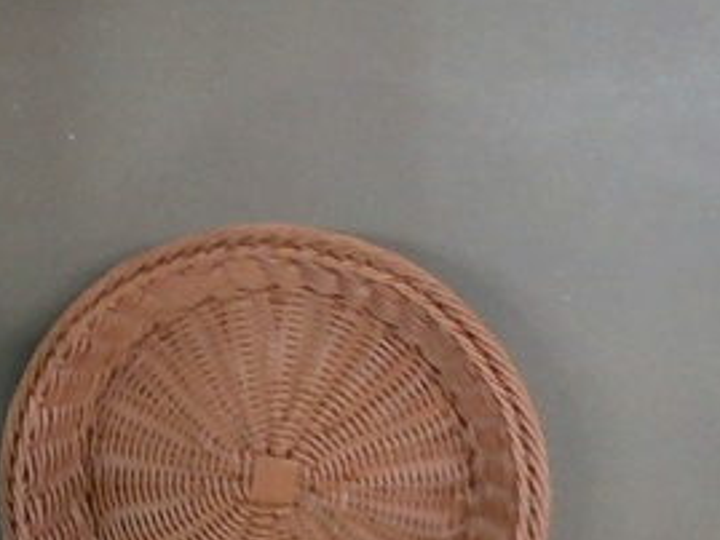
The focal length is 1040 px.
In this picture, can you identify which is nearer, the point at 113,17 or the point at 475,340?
the point at 475,340

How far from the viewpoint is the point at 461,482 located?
1.916 feet

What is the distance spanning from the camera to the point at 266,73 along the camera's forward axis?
57.8 centimetres

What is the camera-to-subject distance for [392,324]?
0.570 meters

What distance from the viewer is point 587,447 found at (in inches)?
23.56

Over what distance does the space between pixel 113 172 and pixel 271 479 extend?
19.6cm

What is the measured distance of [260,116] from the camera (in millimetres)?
581

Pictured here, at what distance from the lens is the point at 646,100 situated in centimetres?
57.9

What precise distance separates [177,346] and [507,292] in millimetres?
188

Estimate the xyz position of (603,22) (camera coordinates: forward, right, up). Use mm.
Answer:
(575, 132, 134)

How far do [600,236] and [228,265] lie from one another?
0.208 m

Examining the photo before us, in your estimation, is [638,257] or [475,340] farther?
[638,257]

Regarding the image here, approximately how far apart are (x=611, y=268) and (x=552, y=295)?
0.036m

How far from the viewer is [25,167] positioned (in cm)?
58.4

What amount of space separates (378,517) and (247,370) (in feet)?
0.369

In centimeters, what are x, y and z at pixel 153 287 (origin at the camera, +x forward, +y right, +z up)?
(54.5, -10.9, -1.0)

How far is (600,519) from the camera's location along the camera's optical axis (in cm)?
60.3

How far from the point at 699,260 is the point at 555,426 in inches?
4.85

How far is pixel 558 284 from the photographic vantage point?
58.9 cm

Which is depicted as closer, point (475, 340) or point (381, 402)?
point (475, 340)

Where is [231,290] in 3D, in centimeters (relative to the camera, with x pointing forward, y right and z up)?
(56.7, -7.1, -1.1)
